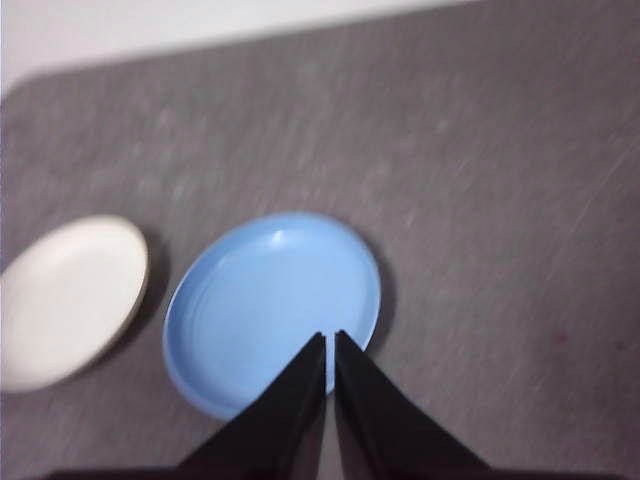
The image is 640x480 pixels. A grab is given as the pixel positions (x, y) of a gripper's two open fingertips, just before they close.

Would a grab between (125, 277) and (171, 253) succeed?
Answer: Yes

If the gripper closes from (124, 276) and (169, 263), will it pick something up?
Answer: Yes

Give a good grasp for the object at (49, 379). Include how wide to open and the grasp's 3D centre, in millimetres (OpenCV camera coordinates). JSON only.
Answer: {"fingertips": [[130, 270], [161, 257]], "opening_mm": 36, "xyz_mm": [-196, 27, 488]}

